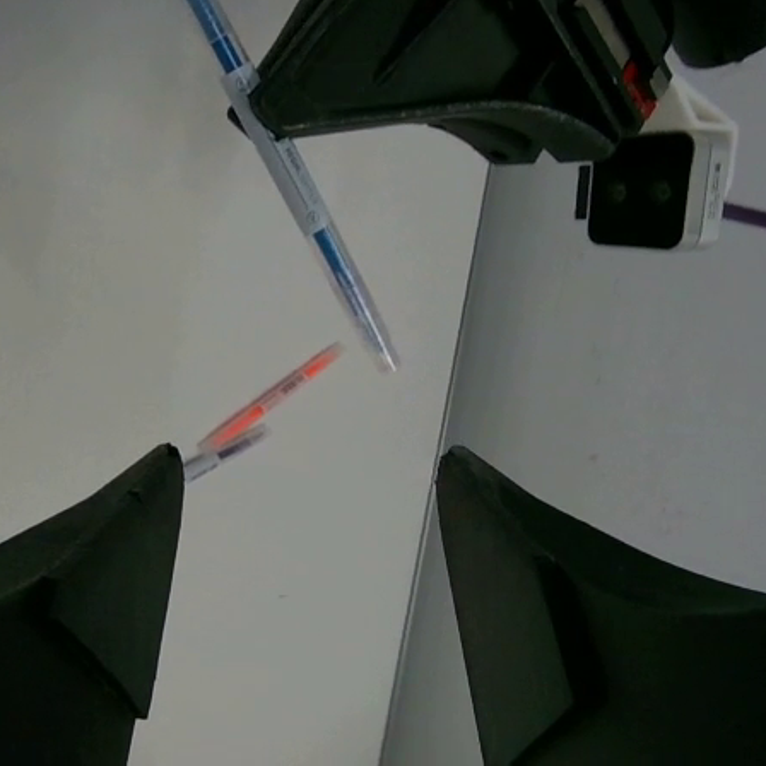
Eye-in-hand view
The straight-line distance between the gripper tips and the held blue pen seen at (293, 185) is 8.1 cm.
